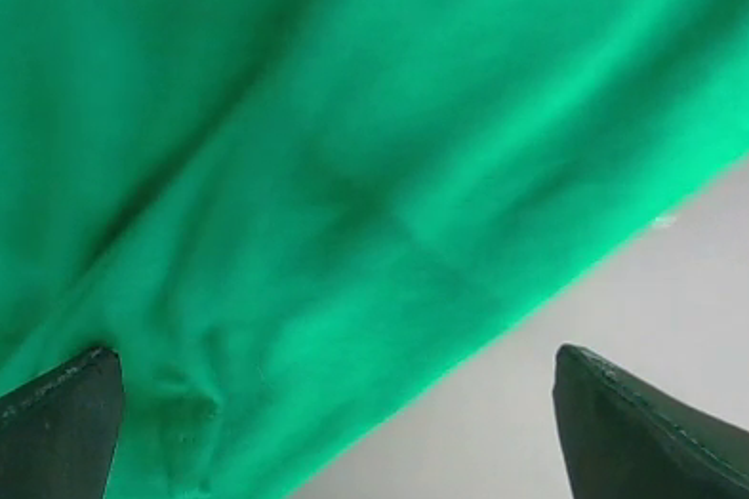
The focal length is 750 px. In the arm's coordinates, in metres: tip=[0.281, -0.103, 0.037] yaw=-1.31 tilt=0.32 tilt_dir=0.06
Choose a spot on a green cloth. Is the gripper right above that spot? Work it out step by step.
Green cloth: at (263, 103)
Going straight down, the gripper lands at: (329, 309)
Error right in the picture ≈ -0.012 m
Error up in the picture ≈ 0.049 m
Picture right, in the arm's axes = (cos(yaw), sin(yaw)) = (cos(-1.31), sin(-1.31)) = (0.258, -0.966)
Picture up, in the arm's axes = (-sin(yaw), cos(yaw)) = (0.966, 0.258)
Move = error right · picture right + error up · picture up = -0.012 · (0.258, -0.966) + 0.049 · (0.966, 0.258) = (0.044, 0.024) m
New position = tip + move = (0.281, -0.103) + (0.044, 0.024) = (0.325, -0.079) m
Distance to move = √(0.044² + 0.024²) = 0.050 m
Lined up (within 0.02 m)? 0.050 ≥ 0.02, so no
